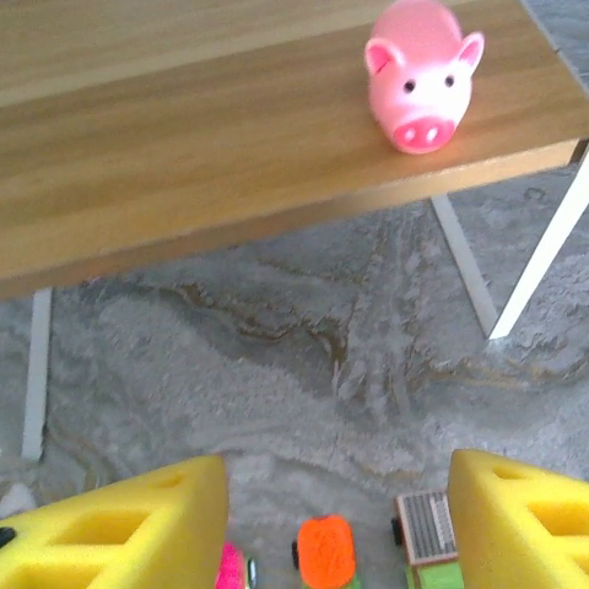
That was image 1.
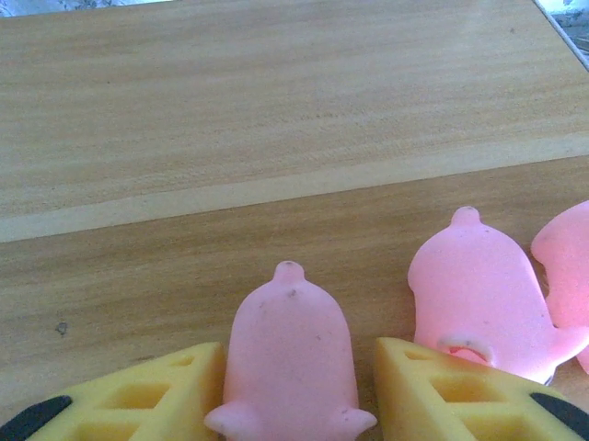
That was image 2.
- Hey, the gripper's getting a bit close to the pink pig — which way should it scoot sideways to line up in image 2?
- Right
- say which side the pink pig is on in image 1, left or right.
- Right
